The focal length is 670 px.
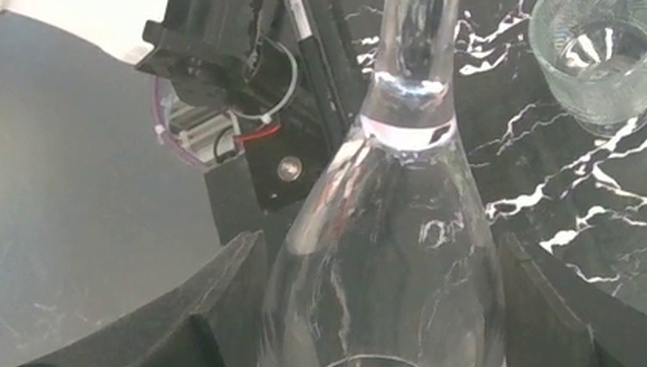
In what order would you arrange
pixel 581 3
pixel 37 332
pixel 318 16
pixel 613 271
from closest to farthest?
pixel 581 3, pixel 613 271, pixel 318 16, pixel 37 332

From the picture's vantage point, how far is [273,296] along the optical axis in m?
0.134

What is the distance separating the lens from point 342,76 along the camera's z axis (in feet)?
1.725

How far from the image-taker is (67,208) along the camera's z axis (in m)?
0.630

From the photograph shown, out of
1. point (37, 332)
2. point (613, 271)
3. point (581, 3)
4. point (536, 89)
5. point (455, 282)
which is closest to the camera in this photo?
point (455, 282)

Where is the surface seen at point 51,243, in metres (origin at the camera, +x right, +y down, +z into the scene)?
(-0.239, 0.053, 0.628)

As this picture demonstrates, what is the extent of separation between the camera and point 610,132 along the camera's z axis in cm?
41.9

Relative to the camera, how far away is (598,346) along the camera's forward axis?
7.9 centimetres

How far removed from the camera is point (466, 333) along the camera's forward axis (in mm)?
126

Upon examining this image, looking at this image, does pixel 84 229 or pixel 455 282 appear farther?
pixel 84 229

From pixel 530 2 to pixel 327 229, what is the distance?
15.66 inches

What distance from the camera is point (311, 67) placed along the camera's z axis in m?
0.537

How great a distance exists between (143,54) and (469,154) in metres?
0.223

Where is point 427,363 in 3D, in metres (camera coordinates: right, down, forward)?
(0.020, 0.034, 0.126)

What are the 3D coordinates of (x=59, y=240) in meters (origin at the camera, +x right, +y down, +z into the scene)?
(-0.232, 0.050, 0.625)

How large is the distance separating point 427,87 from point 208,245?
0.464 m

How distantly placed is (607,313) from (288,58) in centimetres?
44.5

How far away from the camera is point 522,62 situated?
458 mm

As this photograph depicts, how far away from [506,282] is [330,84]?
412 millimetres

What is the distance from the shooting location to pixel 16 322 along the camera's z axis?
0.626m

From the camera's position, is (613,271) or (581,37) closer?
(581,37)

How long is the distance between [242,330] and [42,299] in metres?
0.554
